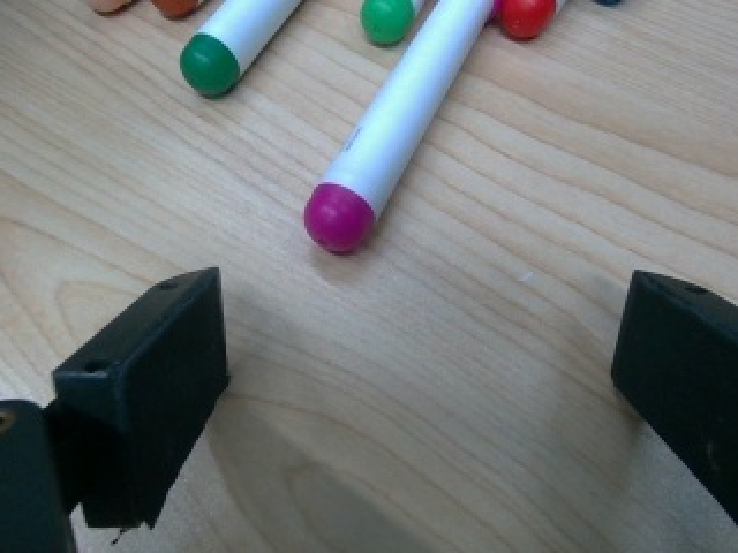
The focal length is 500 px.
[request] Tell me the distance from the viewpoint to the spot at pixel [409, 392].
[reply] about 0.101 m
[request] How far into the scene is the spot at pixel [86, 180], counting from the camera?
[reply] about 0.127 m
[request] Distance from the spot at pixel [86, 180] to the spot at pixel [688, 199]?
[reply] about 0.151 m
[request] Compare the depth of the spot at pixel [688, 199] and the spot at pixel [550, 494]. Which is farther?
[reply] the spot at pixel [688, 199]
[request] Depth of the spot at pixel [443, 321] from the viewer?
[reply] about 0.108 m
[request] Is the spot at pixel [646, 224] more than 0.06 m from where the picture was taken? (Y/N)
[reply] Y
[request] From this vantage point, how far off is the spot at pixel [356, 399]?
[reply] about 0.101 m
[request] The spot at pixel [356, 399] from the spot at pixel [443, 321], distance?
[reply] about 0.025 m
